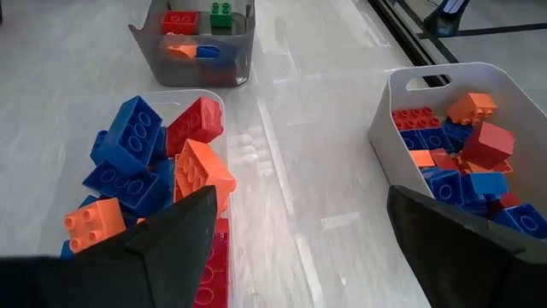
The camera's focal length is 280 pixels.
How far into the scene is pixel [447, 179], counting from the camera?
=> 24.5 centimeters
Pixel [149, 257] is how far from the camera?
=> 6.1 centimeters
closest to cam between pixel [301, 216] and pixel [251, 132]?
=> pixel [301, 216]
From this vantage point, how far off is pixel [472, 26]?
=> 208.6 centimeters
